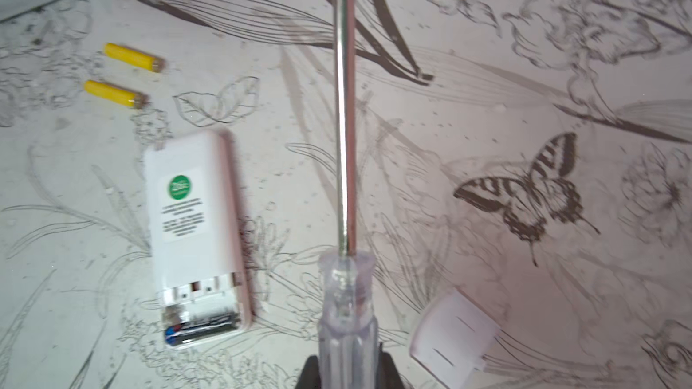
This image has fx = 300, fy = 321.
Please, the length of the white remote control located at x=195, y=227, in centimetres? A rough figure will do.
About 12 centimetres

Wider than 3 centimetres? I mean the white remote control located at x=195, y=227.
Yes

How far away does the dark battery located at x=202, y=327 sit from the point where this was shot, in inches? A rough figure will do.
About 7 inches

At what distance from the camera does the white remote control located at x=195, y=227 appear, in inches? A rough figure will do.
About 8 inches

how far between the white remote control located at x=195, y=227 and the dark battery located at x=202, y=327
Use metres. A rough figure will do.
About 0.06 metres

